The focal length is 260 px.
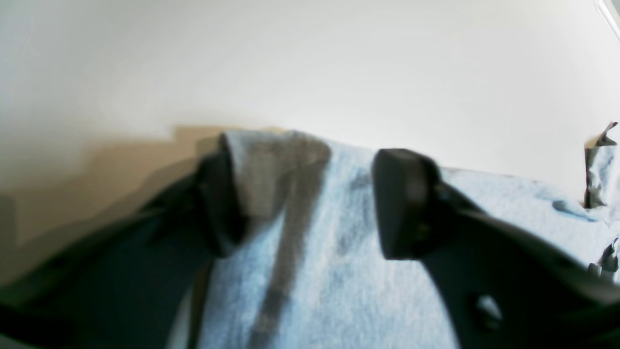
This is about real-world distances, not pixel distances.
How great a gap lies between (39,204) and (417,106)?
16.3 cm

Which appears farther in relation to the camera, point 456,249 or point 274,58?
point 274,58

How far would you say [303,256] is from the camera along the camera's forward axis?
0.105 meters

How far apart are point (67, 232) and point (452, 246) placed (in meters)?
0.124

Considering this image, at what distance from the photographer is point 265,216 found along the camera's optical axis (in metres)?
0.102

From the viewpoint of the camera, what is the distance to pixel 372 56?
13.0cm

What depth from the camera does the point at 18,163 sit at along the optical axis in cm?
8.2

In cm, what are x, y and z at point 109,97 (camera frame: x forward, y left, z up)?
(9.1, 7.2, 2.8)

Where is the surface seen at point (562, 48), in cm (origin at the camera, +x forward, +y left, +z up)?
(19.8, -18.9, 9.9)

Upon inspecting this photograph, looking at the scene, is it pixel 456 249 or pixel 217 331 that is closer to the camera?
pixel 456 249

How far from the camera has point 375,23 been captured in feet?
0.428

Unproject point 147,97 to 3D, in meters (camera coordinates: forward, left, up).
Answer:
(0.095, 0.061, 0.029)

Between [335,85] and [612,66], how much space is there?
30.3 centimetres

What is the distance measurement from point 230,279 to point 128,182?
5.1 centimetres

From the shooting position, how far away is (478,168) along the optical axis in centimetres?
16.6

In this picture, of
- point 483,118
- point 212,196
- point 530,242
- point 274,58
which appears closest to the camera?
point 530,242

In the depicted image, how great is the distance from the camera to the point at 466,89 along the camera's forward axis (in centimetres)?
15.5

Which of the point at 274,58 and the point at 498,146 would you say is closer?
the point at 274,58

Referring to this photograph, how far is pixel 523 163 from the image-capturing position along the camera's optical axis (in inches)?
7.29

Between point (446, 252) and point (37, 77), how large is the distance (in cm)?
13.9

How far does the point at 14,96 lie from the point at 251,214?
0.083 m

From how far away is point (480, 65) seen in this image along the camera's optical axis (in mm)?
159

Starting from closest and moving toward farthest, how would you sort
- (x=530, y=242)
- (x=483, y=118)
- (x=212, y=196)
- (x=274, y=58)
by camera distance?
(x=530, y=242) < (x=212, y=196) < (x=274, y=58) < (x=483, y=118)
